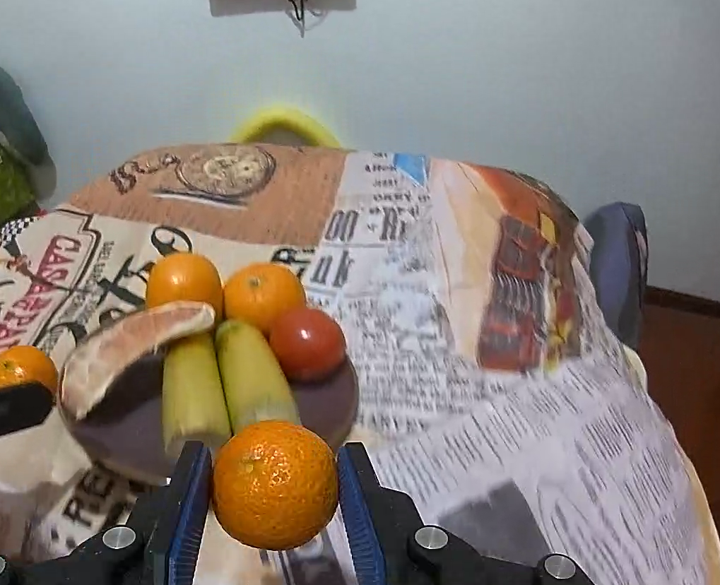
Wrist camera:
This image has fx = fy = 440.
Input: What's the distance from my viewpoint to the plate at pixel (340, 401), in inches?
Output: Approx. 10.2 in.
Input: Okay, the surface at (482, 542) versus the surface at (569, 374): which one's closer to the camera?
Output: The surface at (482, 542).
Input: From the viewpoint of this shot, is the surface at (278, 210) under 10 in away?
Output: No.
